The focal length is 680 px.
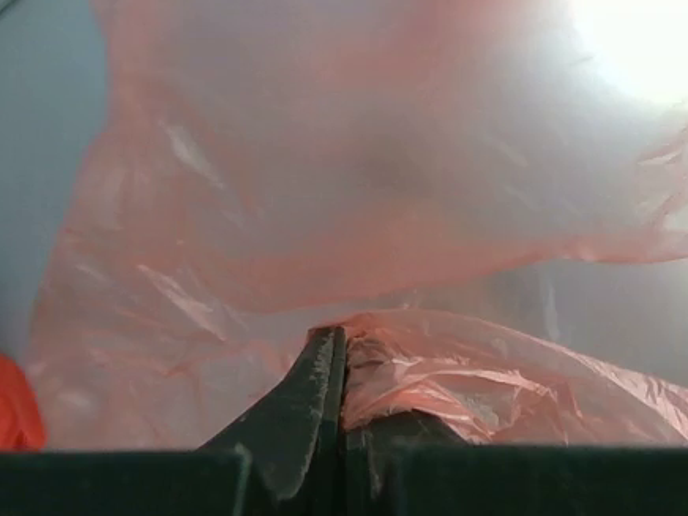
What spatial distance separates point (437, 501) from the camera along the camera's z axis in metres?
0.032

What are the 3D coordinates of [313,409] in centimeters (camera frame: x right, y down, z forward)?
(-0.4, 2.1, 9.3)

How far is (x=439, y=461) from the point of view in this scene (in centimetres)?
3.3

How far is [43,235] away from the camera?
892 millimetres

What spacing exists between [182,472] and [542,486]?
0.018m

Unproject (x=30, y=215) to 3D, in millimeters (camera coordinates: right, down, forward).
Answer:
(-407, -55, 886)

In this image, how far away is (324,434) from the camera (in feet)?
0.274

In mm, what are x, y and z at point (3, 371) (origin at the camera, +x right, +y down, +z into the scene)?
(-444, 149, 893)

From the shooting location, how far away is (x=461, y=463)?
3.5cm

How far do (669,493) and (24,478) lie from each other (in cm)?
3.1

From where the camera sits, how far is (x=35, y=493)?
0.108 ft

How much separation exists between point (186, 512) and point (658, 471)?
0.077 ft

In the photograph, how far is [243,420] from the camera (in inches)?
3.41

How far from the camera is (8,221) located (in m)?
0.889

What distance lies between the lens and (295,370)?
107mm

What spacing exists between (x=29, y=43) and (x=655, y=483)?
0.936 metres
